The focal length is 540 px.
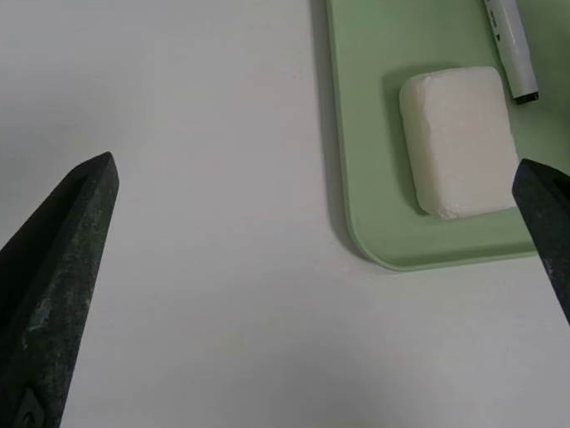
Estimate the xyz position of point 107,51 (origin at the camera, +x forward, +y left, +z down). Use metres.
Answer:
(0.280, 0.095, -0.087)

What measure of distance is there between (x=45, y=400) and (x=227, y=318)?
0.212 m

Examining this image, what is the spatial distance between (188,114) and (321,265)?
11.4 cm

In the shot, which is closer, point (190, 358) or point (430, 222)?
point (190, 358)

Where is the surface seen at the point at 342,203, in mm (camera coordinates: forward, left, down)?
(315, -34, -6)

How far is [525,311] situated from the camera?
0.348m

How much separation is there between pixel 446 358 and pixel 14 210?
25.9 cm

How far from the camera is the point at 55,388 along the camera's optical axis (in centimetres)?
8.7

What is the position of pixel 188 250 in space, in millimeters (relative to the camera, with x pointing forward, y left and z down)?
(289, 52, 19)

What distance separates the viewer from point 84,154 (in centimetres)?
27.5

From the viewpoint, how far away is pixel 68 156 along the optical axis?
273 mm

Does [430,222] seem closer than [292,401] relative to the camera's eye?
No

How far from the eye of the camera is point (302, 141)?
0.309 m

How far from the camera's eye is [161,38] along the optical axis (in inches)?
11.36

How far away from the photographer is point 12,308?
0.267 feet

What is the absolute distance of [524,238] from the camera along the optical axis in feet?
1.136

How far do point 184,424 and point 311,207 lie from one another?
13.6cm

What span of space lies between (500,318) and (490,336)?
14 mm

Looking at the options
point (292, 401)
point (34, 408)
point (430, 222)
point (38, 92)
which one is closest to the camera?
point (34, 408)

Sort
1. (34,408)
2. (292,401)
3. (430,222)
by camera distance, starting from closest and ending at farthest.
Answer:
(34,408) → (292,401) → (430,222)

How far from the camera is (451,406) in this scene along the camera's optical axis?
0.330 meters

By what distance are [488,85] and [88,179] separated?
0.268 m
